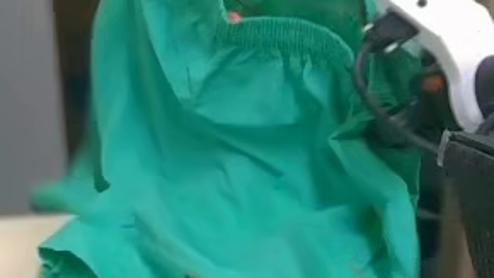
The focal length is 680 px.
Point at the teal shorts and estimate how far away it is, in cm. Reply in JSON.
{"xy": [246, 179], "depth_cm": 52.7}
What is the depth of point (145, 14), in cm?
50.9
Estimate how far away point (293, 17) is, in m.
0.541
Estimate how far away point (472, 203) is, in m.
0.095
